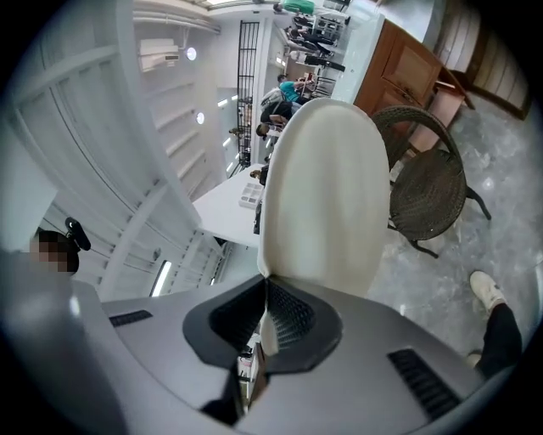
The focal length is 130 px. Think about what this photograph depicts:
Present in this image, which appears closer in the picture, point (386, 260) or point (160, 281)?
point (386, 260)

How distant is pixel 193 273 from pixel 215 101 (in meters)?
7.139

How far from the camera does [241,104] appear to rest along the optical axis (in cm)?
514.8

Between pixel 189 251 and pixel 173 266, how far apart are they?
2.032 ft

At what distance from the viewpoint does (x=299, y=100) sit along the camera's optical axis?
234.6cm

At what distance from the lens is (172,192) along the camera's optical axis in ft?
6.489

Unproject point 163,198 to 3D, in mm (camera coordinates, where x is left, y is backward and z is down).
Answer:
(1958, -1916, -309)

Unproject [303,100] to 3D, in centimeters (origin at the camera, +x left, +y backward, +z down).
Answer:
(-75.1, -234.6, -267.1)

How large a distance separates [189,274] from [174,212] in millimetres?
2215

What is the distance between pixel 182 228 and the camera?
2.743 meters

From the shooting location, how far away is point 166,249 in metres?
2.277

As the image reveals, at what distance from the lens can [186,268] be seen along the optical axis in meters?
3.148

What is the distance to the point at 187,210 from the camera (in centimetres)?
245.6

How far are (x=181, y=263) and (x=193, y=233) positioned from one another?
2.974 ft

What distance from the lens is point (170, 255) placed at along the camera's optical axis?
2.448m
